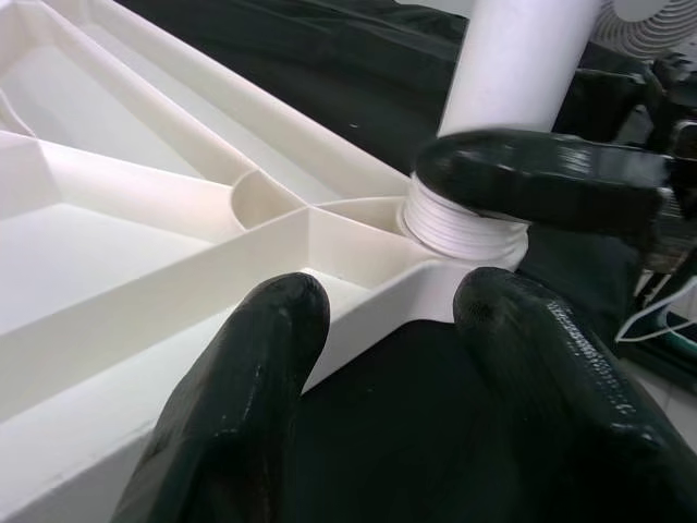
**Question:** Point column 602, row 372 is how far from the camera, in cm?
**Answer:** 6.1

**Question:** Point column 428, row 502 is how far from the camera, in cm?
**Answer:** 13.4

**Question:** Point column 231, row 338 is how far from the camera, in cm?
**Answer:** 7.0

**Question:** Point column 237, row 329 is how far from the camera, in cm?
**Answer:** 7.2

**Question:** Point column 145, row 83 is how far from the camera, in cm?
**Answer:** 24.8

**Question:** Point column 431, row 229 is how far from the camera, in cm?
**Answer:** 16.1

